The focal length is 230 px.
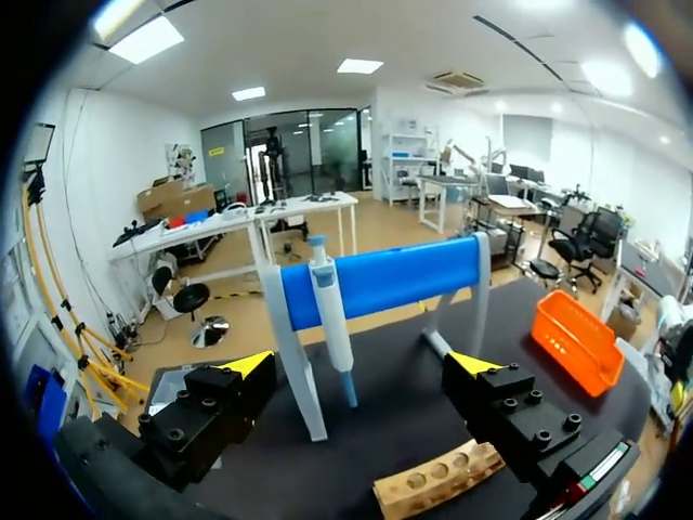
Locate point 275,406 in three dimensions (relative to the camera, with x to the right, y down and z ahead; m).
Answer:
(-0.149, 0.244, 0.344)

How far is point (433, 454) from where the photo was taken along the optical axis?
0.853 ft

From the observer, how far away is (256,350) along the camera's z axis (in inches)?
55.67

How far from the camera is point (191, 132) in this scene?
10.852 ft

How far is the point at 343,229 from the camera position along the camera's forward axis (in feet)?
10.915

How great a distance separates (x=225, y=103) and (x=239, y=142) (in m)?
1.178

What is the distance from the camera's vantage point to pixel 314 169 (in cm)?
524.6

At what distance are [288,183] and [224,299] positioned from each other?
1767mm

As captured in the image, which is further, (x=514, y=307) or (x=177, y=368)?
(x=514, y=307)

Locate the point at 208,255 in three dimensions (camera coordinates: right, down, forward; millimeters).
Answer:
(-2143, -234, 2794)

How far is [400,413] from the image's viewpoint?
0.335 m

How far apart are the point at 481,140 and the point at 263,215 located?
553.5cm

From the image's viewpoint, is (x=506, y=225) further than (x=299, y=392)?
Yes

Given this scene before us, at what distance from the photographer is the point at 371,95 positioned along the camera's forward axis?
3850mm

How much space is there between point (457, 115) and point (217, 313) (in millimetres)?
5784

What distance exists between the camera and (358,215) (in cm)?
391.6

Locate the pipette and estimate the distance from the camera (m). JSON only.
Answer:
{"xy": [328, 309], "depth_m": 0.214}

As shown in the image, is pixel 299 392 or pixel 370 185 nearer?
pixel 299 392

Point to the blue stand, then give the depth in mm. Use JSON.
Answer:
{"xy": [401, 276], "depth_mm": 265}
